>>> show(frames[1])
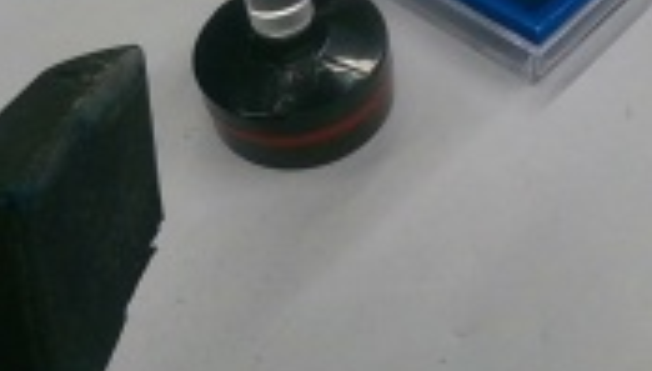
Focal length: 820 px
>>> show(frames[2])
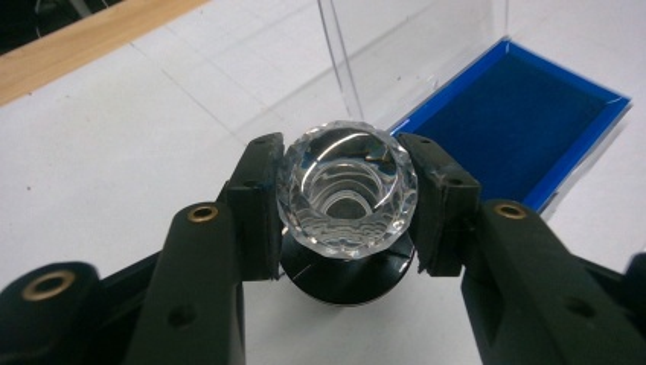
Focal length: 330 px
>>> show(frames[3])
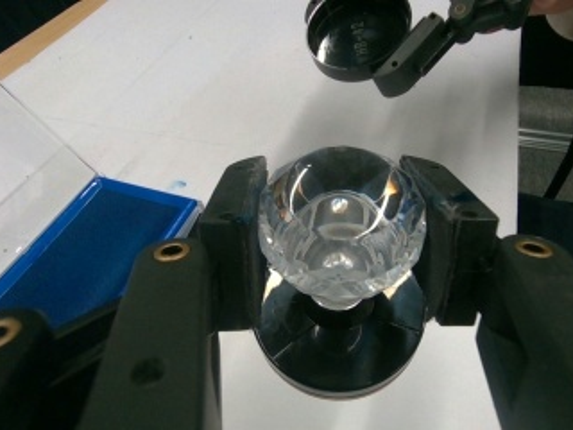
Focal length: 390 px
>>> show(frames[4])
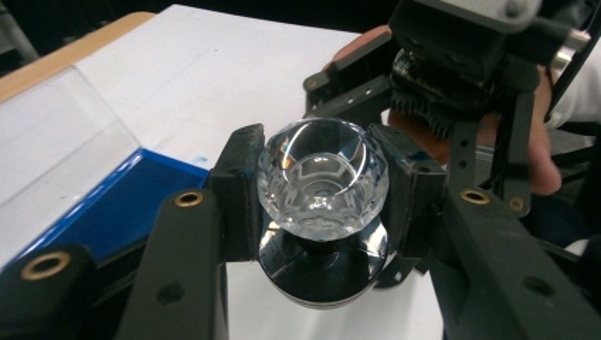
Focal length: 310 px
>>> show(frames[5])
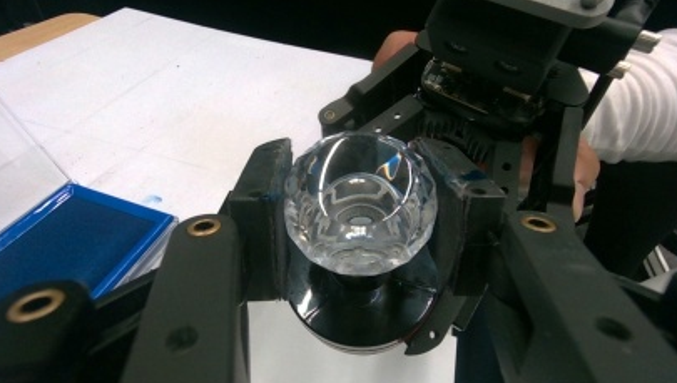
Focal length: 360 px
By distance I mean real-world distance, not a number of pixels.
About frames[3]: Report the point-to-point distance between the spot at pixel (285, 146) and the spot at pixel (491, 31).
about 16.0 cm

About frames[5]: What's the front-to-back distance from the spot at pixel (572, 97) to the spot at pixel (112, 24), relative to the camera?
about 35.0 cm

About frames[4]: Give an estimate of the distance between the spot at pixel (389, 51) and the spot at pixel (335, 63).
about 3.0 cm

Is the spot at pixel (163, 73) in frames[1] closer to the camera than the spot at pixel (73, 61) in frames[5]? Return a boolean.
true

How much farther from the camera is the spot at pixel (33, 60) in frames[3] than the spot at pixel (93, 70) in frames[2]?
20.0 cm

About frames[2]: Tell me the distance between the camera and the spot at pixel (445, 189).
about 7.8 cm

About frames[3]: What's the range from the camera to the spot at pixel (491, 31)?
about 18.0 cm

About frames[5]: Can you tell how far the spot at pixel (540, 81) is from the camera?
about 12.9 cm

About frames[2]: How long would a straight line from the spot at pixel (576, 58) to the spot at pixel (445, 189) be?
about 23.9 cm

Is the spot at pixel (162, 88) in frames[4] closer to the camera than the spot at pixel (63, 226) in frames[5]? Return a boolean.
false

